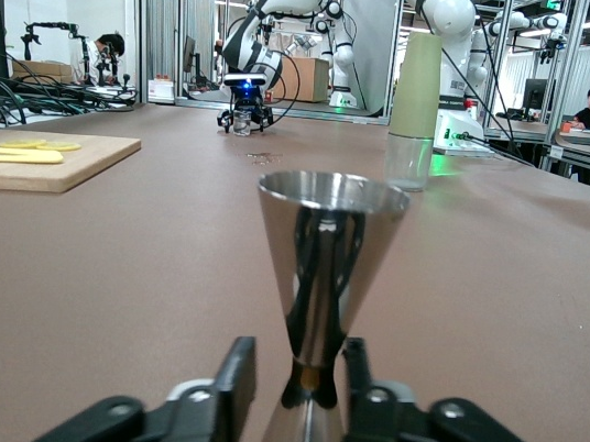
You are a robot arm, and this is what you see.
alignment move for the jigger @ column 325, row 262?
10 millimetres to the right, then 50 millimetres up
